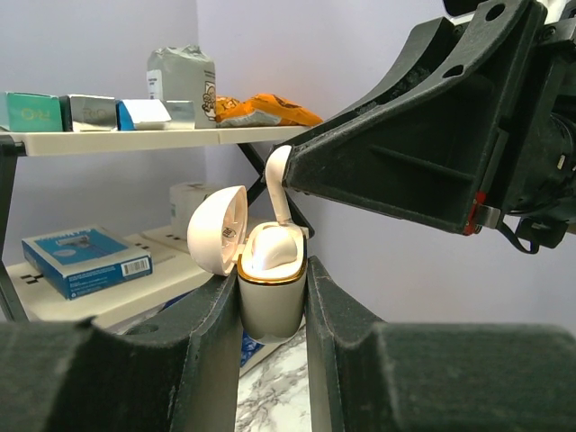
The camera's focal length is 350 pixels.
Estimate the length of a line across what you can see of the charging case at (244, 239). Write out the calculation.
Real size ~ 5.1 cm
Opposite edges: (212, 195), (301, 318)
Size in the image = sqrt((301 - 212)**2 + (318 - 195)**2) = 152 px
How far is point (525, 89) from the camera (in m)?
0.153
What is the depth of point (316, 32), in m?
0.718
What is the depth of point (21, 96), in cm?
36.3
